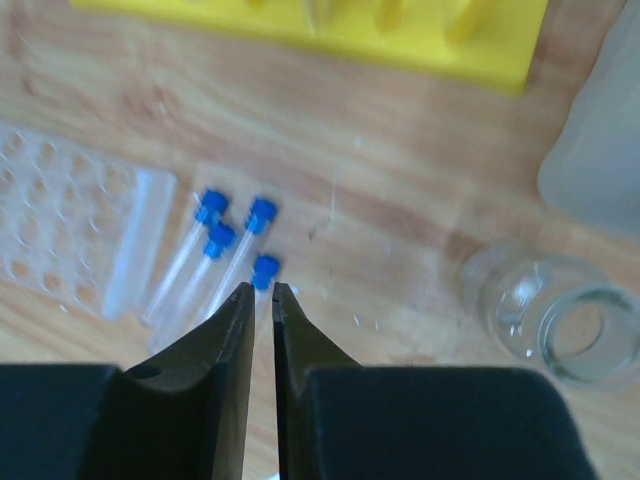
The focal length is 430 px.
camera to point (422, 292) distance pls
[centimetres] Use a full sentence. The z-distance from the camera to point (422, 292) is 22.5 cm.
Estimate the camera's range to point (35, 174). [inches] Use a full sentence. Seen from the camera, point (35, 174) lies at a depth of 9.0 in.
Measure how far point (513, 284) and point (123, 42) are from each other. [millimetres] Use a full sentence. The real-world distance between point (513, 284) and point (123, 42) is approximately 238 mm.
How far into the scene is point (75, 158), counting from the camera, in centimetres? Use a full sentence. Point (75, 158) has a depth from the camera of 22.7 cm.
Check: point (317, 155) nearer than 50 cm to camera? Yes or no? Yes.
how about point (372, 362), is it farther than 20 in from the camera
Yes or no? No.
